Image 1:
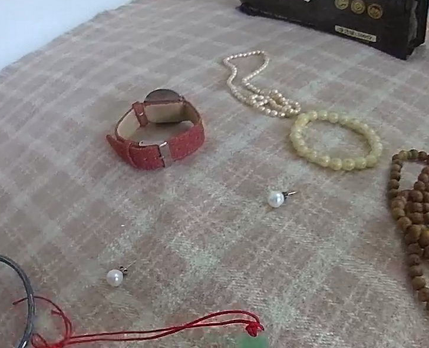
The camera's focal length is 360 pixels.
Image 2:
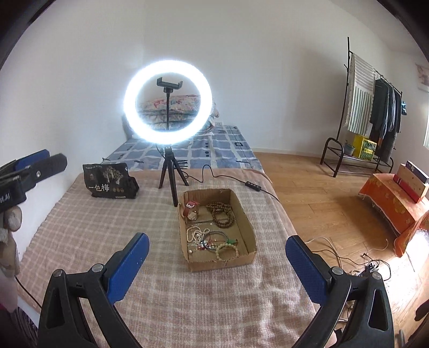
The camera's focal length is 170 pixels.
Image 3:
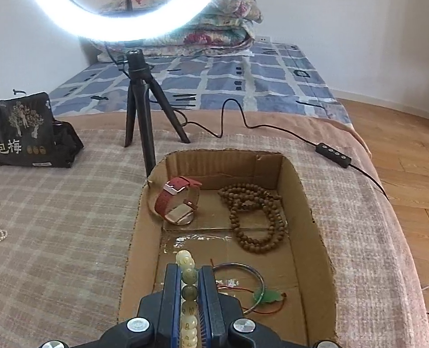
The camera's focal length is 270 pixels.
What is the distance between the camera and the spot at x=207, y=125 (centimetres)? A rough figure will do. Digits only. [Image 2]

125

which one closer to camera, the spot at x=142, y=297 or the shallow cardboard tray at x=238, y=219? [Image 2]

spot at x=142, y=297

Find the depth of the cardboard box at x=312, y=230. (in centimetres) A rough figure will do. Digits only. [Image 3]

26

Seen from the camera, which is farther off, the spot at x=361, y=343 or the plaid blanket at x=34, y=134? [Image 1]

plaid blanket at x=34, y=134

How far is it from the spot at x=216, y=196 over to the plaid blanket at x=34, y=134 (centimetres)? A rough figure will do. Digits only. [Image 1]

19

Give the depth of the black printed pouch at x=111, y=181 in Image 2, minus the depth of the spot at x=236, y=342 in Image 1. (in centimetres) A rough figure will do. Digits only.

40

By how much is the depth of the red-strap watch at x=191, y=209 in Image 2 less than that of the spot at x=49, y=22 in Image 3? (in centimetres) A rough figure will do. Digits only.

34

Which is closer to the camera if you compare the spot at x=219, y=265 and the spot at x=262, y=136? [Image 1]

spot at x=219, y=265

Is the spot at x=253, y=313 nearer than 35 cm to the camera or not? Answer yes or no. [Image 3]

Yes

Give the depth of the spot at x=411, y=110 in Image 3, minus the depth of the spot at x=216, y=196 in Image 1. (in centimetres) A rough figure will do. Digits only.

132

